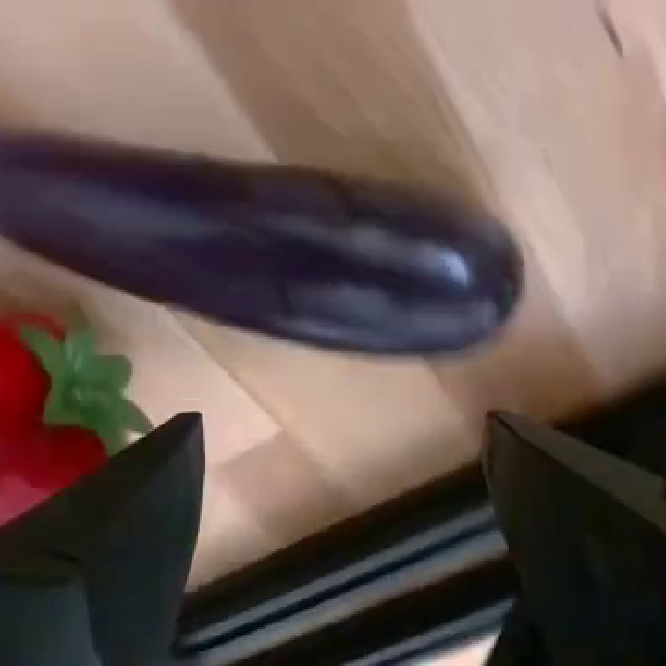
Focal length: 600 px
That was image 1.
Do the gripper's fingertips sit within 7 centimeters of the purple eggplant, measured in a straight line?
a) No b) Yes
b
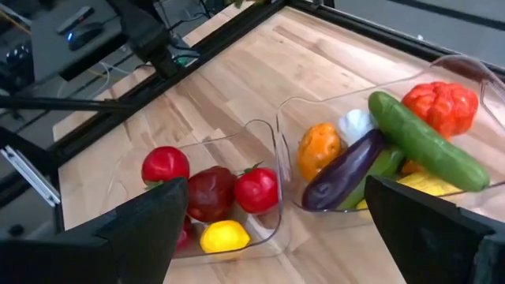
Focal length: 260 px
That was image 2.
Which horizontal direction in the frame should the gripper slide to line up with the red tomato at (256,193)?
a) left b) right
a
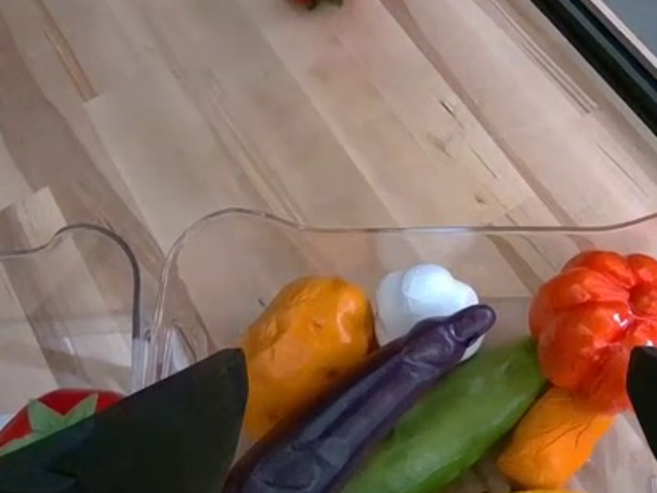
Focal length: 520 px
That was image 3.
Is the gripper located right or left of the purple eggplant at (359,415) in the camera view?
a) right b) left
a
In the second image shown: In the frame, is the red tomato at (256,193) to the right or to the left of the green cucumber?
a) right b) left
b
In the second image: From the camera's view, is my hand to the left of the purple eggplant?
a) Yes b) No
a
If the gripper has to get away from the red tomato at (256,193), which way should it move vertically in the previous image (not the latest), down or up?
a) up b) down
a
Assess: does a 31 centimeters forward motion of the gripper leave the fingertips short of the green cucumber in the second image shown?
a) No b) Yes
a
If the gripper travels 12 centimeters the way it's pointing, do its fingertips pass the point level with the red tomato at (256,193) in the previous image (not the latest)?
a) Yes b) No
b
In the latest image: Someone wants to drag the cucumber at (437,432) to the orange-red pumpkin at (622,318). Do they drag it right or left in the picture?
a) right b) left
a
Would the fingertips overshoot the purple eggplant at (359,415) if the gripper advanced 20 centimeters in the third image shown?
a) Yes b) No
a
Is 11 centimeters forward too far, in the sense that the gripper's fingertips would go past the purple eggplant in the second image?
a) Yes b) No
b
